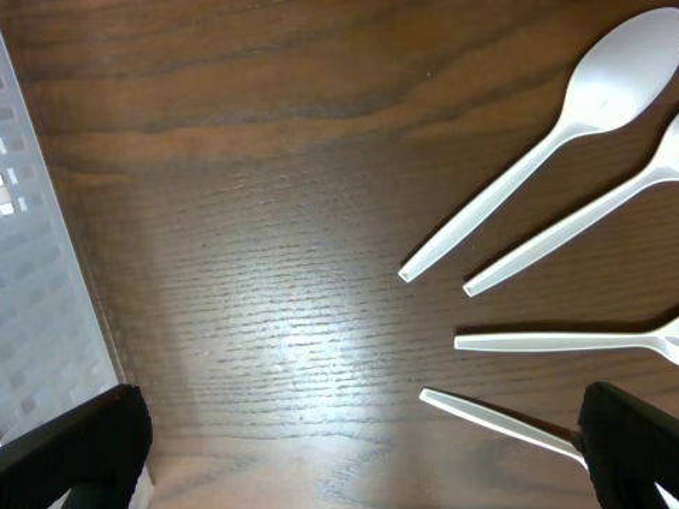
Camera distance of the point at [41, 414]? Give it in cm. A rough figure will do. Depth: 21 cm.
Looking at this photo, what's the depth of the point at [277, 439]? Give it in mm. Close to 281 mm.
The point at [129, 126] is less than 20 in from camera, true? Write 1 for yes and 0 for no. 1
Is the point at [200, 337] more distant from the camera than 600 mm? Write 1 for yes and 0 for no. 0
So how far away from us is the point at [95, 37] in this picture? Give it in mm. 212 mm or so.
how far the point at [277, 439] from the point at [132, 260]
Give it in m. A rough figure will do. About 0.14 m apart.
